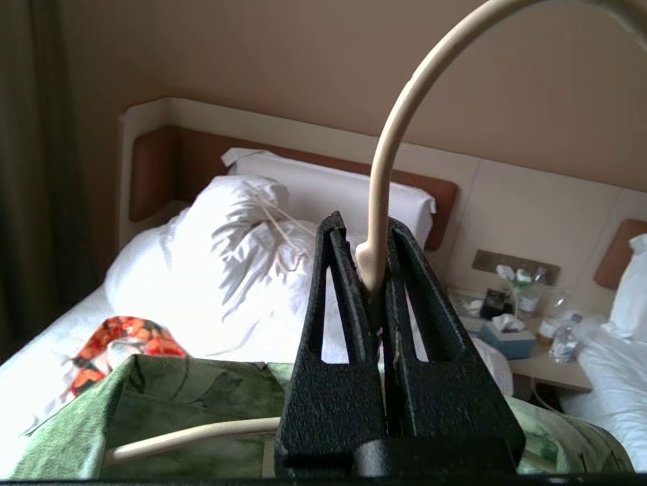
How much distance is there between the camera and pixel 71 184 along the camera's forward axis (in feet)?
6.35

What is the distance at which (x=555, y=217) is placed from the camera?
66.22 inches

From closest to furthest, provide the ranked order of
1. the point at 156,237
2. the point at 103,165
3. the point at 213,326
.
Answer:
1. the point at 213,326
2. the point at 156,237
3. the point at 103,165

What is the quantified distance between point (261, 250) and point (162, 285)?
1.022ft

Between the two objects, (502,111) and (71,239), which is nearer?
(502,111)

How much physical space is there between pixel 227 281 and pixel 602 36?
1435 millimetres

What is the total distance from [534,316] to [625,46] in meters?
1.03

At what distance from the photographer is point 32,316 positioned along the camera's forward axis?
1841 millimetres

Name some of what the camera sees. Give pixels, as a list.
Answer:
- hanger (391, 148)

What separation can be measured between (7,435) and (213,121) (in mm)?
1123

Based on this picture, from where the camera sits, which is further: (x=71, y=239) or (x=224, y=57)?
(x=71, y=239)

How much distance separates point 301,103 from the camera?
64.77 inches

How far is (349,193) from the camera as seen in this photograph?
4.952 ft

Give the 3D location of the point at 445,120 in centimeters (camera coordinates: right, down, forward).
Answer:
(45.0, -45.4, 159.9)

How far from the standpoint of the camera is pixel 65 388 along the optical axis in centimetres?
101.5

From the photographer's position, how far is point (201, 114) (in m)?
1.59

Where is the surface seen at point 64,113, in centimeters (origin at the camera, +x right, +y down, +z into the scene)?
(-108.9, -54.2, 183.2)

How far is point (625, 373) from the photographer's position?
143.3 centimetres
